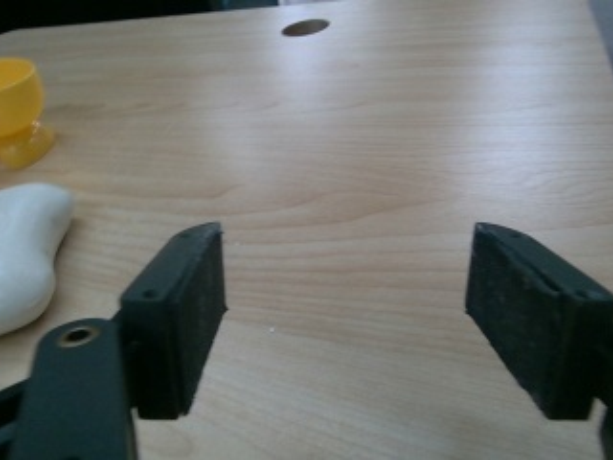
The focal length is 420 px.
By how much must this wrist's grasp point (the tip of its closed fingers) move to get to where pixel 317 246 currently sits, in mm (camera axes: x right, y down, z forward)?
(-6, 1, 76)

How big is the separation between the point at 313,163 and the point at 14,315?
0.158 m

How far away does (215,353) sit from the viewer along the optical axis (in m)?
0.156

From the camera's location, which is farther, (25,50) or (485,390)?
(25,50)

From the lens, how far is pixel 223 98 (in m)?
0.329

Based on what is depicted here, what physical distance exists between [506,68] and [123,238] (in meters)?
0.264

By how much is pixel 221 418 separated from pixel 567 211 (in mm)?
160

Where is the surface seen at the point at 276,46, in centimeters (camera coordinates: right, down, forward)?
(-2.8, -17.7, 40.2)

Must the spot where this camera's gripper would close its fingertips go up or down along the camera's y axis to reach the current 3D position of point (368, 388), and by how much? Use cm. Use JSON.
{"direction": "down", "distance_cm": 4.5}

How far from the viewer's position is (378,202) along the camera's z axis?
0.202 meters

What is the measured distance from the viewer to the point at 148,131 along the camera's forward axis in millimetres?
312

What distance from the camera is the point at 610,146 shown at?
0.198m

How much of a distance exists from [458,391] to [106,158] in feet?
0.883

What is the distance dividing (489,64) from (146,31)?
45.4 centimetres

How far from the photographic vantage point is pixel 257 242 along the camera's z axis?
198 mm

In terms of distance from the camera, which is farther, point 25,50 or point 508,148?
point 25,50

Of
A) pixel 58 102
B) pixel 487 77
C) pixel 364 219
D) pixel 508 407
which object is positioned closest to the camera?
pixel 508 407

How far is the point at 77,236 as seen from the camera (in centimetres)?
23.0

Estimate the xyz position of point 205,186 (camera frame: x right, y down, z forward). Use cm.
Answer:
(-5.8, -2.5, 24.1)

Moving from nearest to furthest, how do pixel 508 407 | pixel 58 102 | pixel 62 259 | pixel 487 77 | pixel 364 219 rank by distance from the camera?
pixel 508 407 → pixel 364 219 → pixel 62 259 → pixel 487 77 → pixel 58 102

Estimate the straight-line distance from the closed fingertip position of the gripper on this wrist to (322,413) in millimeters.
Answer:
56

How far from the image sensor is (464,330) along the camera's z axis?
143 millimetres

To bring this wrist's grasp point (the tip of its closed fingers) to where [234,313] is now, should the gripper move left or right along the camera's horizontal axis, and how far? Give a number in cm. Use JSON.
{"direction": "left", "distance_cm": 4.0}

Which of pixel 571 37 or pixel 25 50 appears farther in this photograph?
pixel 25 50

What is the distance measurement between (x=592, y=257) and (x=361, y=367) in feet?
0.320

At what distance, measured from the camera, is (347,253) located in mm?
181

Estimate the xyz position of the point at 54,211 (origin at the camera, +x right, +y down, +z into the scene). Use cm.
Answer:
(-13.0, -0.9, 21.6)
